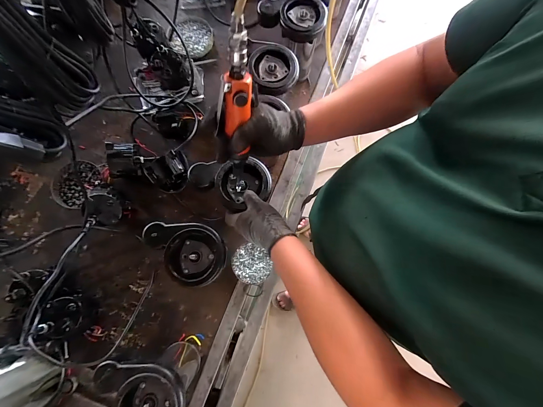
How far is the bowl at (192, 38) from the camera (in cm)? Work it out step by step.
Edge pixels: (170, 41), (214, 41)
Real size ≈ 14.0 cm
Size in pixels = 214 − 170 = 44 px
Focal length ≈ 240 px
Distance = focal length × real size / size in pixels = 240 × 14.0 / 44 = 76.4 cm
